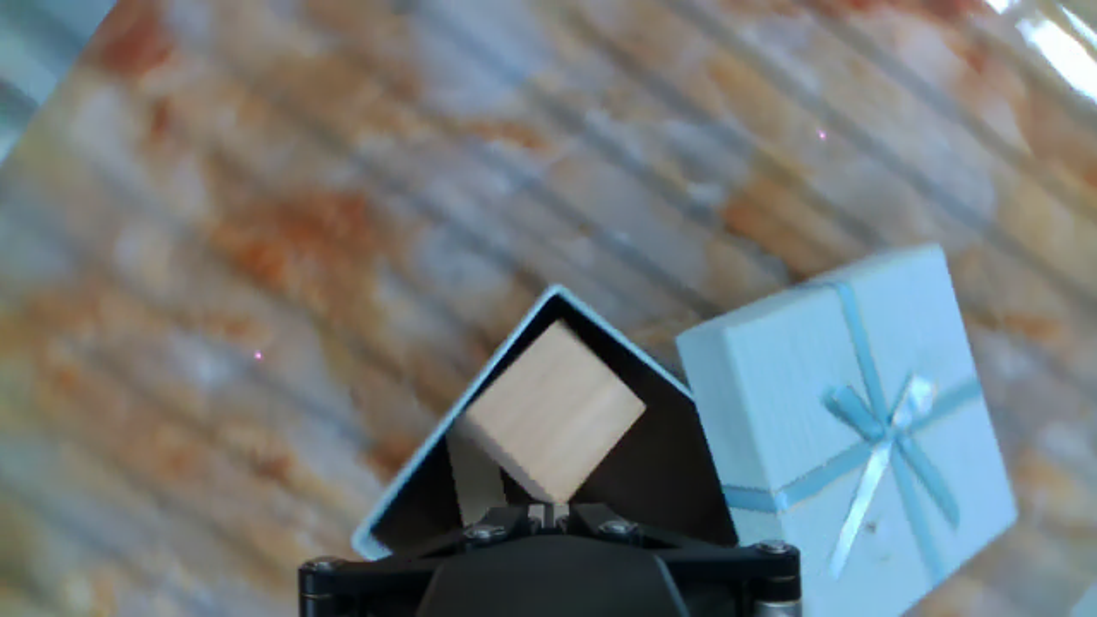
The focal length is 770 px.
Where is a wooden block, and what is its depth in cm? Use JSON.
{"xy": [551, 419], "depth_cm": 34.4}
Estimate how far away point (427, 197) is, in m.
0.40
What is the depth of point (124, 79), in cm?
39.3
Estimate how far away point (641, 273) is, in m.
0.41
